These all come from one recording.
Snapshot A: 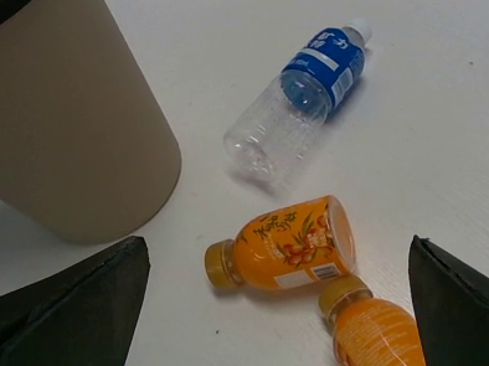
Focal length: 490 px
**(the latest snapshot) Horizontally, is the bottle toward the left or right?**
right

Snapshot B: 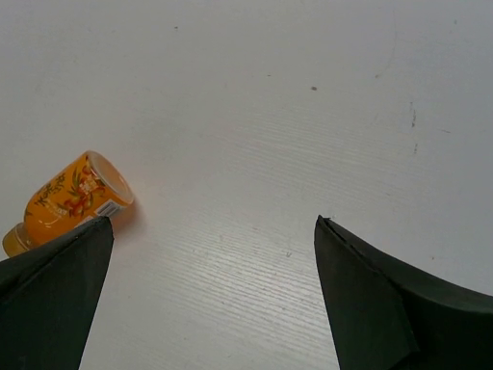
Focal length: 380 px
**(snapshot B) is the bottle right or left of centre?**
left

